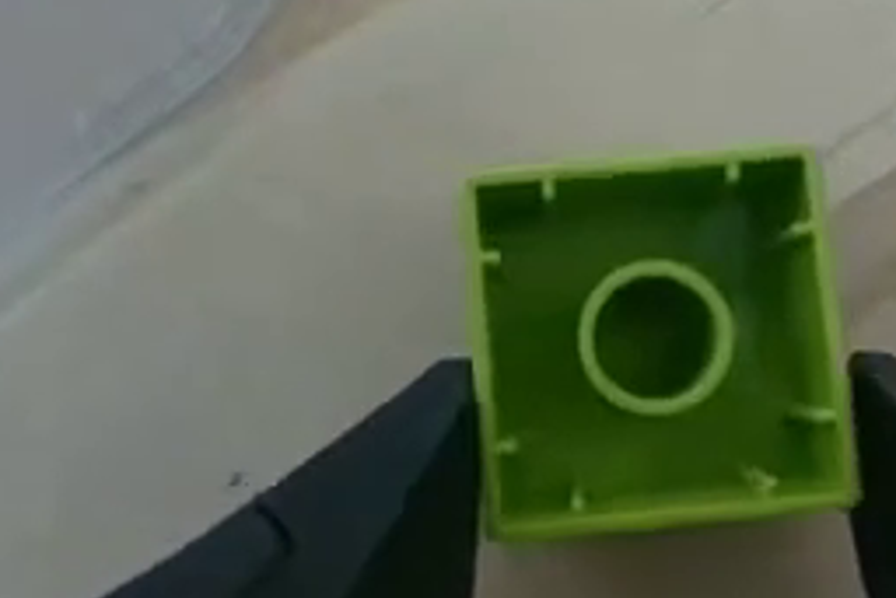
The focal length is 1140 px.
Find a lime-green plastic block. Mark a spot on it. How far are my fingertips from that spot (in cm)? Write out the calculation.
Where the fingertips would meet: pixel (671, 401), depth ≈ 11.0 cm
Lime-green plastic block: pixel (656, 340), depth ≈ 10.3 cm
Forward = object depth - fingertip depth = 10.3 - 11.0 = -0.7 cm
Right of the fingertips ≈ -0.2 cm
Down from the fingertips ≈ -0.7 cm
Straight-line distance = sqrt(forward^2 + right^2 + down^2) = sqrt((-0.7)^2 + (-0.2)^2 + (-0.7)^2) = 1.0 cm
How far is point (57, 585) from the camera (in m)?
0.116
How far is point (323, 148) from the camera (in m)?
0.122
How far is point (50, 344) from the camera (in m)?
0.119
